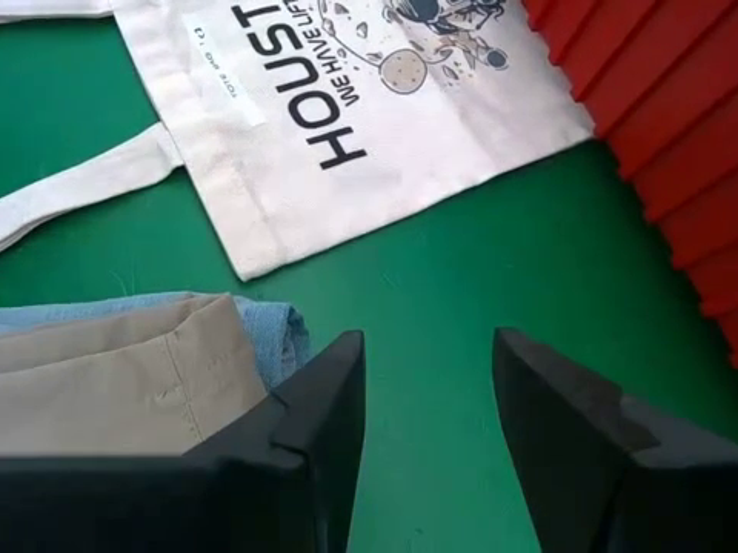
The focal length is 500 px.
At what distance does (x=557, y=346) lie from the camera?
28.3 centimetres

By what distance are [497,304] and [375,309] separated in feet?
0.23

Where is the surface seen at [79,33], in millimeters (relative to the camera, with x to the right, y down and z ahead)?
(-176, -148, 302)

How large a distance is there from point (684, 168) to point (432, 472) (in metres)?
0.21

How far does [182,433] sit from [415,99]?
9.92 inches

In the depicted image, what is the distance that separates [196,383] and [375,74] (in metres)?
0.24

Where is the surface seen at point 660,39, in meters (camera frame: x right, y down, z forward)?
(0.155, -0.126, 0.261)

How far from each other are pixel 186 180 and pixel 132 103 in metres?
0.06

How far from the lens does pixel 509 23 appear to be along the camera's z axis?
14.55 inches

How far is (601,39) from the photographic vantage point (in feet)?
0.98

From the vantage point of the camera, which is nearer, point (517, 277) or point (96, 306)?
point (96, 306)

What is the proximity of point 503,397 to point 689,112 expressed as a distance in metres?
0.24

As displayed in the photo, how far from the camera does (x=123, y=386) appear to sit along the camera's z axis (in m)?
0.17

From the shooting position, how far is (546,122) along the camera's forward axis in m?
0.34

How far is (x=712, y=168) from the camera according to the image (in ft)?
0.84

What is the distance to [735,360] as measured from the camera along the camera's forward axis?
27.6 centimetres

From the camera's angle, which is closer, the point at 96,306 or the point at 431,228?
the point at 96,306

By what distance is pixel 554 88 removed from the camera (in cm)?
35.0

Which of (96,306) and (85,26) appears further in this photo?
(85,26)

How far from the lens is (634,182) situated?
309mm

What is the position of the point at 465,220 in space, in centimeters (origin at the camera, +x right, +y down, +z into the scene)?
(5.9, -3.4, 30.3)
